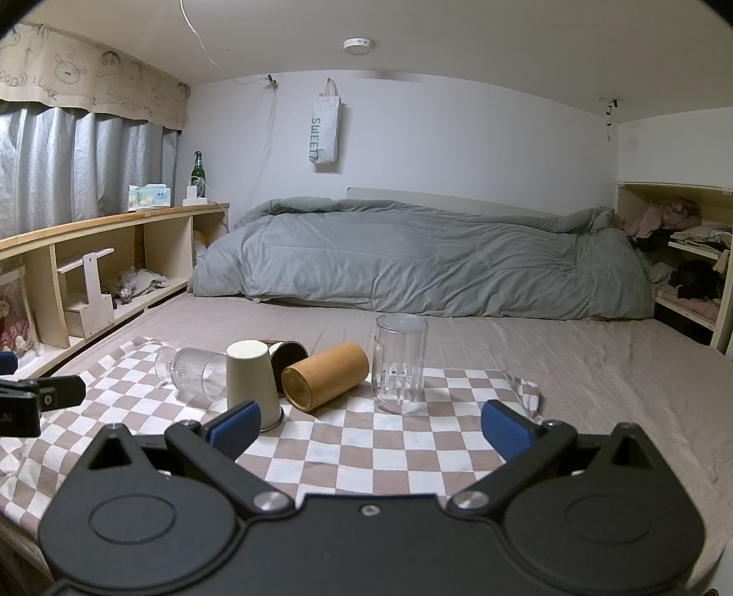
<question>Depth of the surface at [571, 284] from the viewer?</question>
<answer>About 1.136 m</answer>
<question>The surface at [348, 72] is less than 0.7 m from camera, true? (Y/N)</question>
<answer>N</answer>
